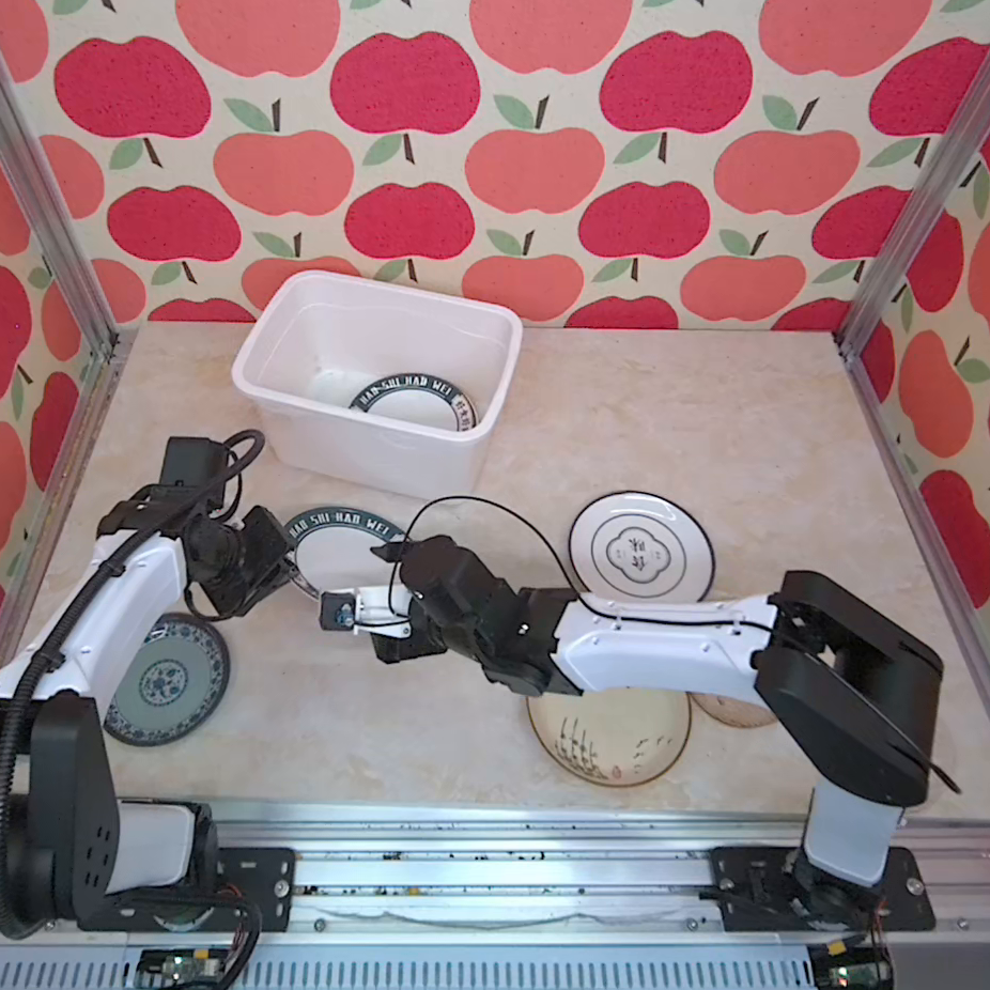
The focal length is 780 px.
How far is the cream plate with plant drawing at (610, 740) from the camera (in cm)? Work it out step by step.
Real size: about 16.2 cm
Edge pixels: (534, 740), (685, 740)
Size in the image = 685 - 534 = 151 px
Distance = focal length * real size / size in the image = 780 * 16.2 / 151 = 83.7 cm
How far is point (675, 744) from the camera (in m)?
0.819
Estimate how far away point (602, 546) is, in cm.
99.2
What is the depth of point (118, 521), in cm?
62.2
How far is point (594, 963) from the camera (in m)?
0.721
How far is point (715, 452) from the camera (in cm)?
110.4
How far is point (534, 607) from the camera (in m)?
0.668
